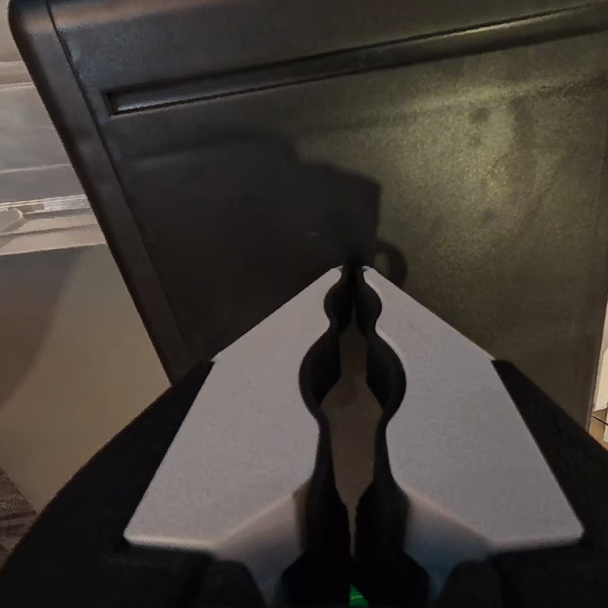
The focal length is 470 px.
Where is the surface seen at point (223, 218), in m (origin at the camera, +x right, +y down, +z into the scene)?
(-0.023, -0.025, 0.147)

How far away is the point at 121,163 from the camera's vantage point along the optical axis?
0.141 metres

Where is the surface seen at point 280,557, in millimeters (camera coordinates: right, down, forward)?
(-3, 38, 70)

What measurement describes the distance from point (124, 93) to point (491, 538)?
0.434 feet

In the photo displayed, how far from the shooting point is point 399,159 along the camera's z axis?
0.135 metres

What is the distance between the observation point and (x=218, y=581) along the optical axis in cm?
5.9

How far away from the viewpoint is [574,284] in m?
0.152

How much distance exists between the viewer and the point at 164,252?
153 millimetres

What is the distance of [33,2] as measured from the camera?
0.125 m

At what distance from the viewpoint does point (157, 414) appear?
0.086 m

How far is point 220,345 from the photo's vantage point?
0.552ft

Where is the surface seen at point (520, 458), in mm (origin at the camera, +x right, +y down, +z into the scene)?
(34, 25, 71)

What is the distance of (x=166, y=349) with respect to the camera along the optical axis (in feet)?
0.559
